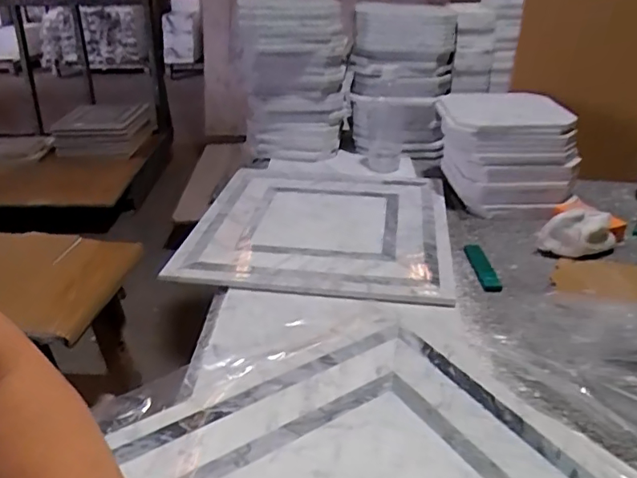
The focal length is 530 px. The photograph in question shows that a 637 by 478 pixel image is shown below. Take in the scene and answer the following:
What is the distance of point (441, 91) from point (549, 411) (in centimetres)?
75.6

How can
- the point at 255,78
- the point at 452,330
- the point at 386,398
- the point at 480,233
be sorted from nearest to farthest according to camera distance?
the point at 386,398 < the point at 452,330 < the point at 480,233 < the point at 255,78

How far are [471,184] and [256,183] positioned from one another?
0.392 metres

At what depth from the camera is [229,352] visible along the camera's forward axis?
0.609 m

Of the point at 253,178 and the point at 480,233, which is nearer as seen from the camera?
the point at 480,233

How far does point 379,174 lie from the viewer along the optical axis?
107.7 cm

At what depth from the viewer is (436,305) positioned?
2.267ft

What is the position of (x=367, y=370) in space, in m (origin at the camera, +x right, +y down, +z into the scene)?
(0.052, 0.141, 0.569)

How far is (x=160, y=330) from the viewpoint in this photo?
2.204 metres

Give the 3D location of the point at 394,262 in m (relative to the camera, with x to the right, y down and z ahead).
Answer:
(0.109, 0.034, 0.768)

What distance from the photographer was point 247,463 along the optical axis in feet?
1.534

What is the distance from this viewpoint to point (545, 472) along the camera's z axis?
1.500ft

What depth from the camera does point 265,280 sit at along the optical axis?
725mm

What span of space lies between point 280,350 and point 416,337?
159 millimetres

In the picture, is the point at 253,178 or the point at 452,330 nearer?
the point at 452,330

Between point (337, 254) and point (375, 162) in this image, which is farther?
point (375, 162)

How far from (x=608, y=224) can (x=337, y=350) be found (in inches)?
19.36

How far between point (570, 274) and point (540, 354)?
0.219m

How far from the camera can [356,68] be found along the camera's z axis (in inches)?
46.54

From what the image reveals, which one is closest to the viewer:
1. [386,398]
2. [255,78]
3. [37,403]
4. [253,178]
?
[37,403]

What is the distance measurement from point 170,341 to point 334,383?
5.852ft

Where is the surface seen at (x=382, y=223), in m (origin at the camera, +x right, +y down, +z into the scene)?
(0.103, -0.025, 0.859)

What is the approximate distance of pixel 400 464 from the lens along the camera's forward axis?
0.465 metres
